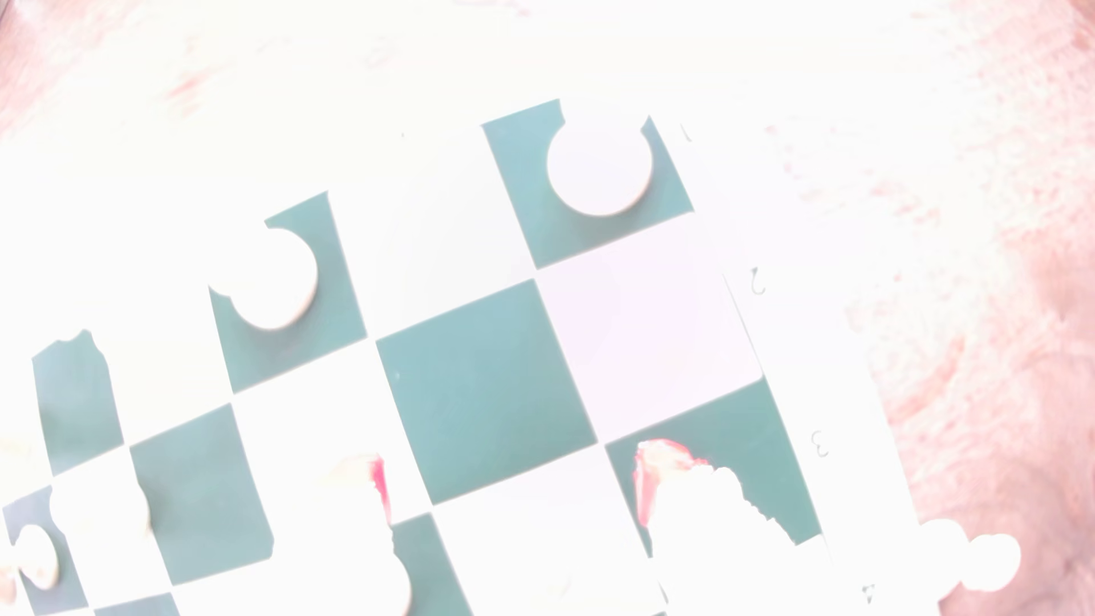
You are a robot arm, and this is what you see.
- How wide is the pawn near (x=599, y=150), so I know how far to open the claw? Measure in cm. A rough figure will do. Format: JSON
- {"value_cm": 2}
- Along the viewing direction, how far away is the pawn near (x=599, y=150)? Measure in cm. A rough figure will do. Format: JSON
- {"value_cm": 15}
